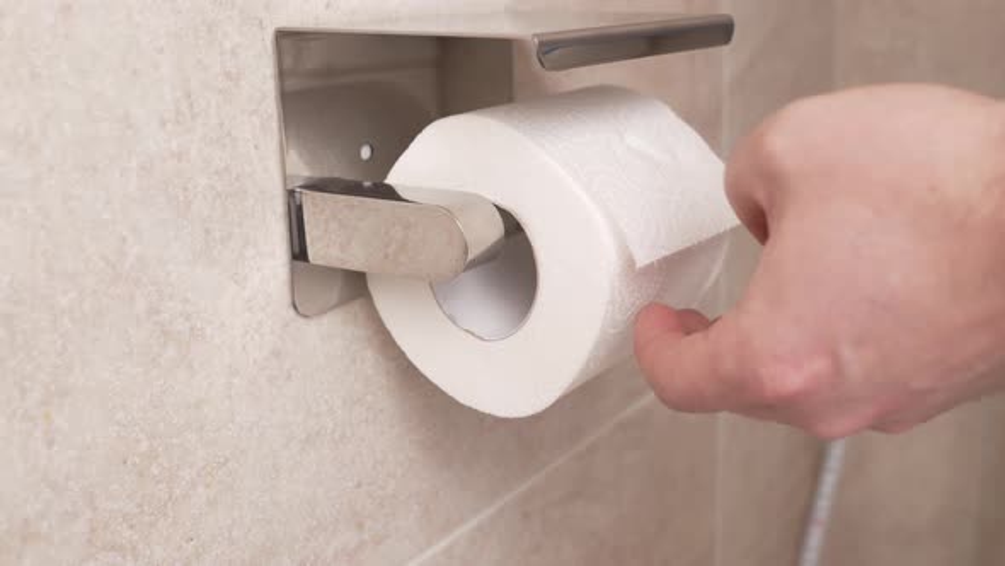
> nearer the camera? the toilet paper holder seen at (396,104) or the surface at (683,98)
toilet paper holder seen at (396,104)
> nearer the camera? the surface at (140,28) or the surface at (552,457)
surface at (140,28)
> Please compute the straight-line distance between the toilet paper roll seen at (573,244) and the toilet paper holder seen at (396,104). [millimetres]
97
